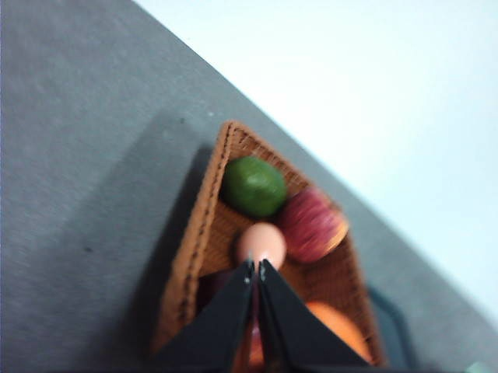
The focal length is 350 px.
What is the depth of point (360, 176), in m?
0.813
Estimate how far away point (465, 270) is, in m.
0.936
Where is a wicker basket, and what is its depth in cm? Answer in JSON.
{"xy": [332, 280], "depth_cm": 36.7}
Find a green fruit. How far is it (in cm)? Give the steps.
Location: (253, 188)
Edges: (241, 212), (266, 162)
Apparent size = √((266 − 241)² + (212 − 162)²) = 56 px
Physical size ≈ 5.7 cm
Distance from the camera = focal length × physical size ÷ apparent size = 350 × 5.7 ÷ 56 = 35.6 cm
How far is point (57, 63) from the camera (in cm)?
34.8
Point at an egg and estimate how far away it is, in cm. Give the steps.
Location: (261, 241)
Edges: (236, 246), (285, 246)
Apparent size = 285 − 236 = 49 px
Physical size ≈ 4.6 cm
Distance from the camera = focal length × physical size ÷ apparent size = 350 × 4.6 ÷ 49 = 32.9 cm
